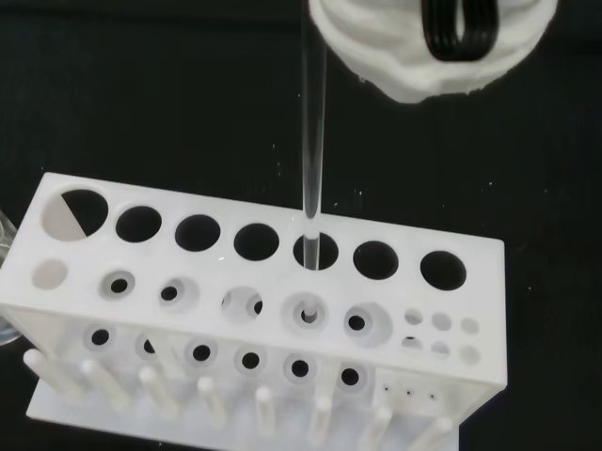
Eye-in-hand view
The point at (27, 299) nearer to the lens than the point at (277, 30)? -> Yes
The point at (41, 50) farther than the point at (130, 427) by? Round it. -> 0.14 meters
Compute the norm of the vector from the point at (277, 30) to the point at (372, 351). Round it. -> 0.31 meters
